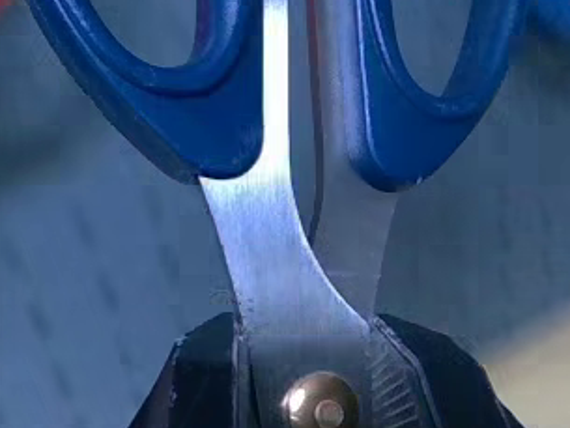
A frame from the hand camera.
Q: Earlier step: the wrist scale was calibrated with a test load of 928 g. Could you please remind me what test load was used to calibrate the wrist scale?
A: 928 g
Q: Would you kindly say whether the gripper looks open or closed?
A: Closed around an object
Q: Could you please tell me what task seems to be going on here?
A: Picking up or holding scissors
Q: Estimate the distance between the camera and the scissors at [277, 277]. Reply in plain English.
A: Close to 0.091 m.
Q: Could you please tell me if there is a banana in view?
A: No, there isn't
Q: In this image, which is closer: the surface at [111, 60] or the surface at [58, 402]? Reply in plain English.
A: The surface at [111, 60] is closest.
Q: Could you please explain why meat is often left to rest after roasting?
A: Resting helps the meat keep its juices when it is carved.
